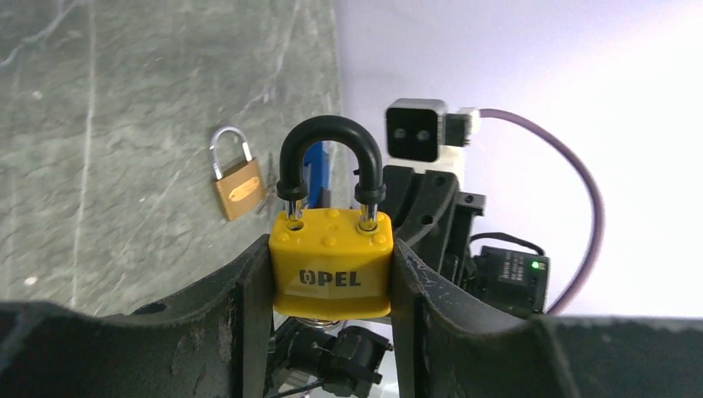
1. Which object lies further away from the lens, the brass padlock at pixel column 240, row 188 or the yellow padlock at pixel column 330, row 244?
The brass padlock
2. For a 1.9 centimetres opening, is the yellow padlock at pixel column 330, row 244 narrow enough? Write 1 for yes and 0 for no.
0
3. i need the depth for the black shackle at pixel column 330, row 128
10.6 centimetres
4. If you stretched a string from the black shackle at pixel column 330, row 128 straight to the brass padlock at pixel column 240, row 188, how long would it be?
32.5 centimetres
